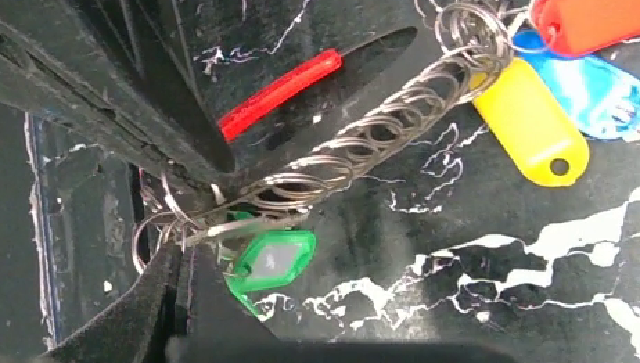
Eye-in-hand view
Between the spot at column 129, row 257 and the spot at column 313, row 301, the more distant from the lens is the spot at column 129, row 257.
From the spot at column 280, row 229 to the spot at column 166, row 302 it is 7.6 cm.
The spot at column 313, row 301 and the spot at column 112, row 241 sit about 11.5 cm from each other.
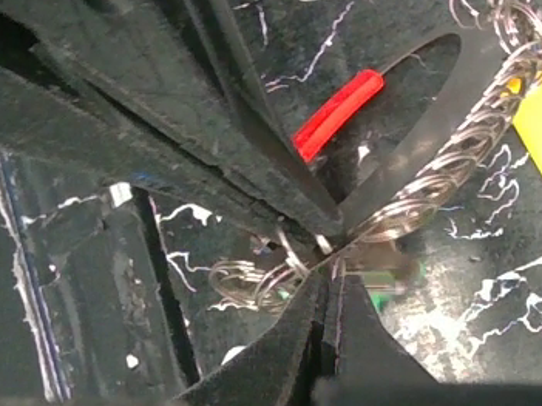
Between the spot at column 289, row 84 and the spot at column 318, row 304, the more distant from the lens is the spot at column 289, row 84.
From the spot at column 450, row 246 to the spot at column 539, row 281 it is 3.5 cm.
The spot at column 124, row 213 and the spot at column 116, row 298 sit about 3.8 cm from each other.
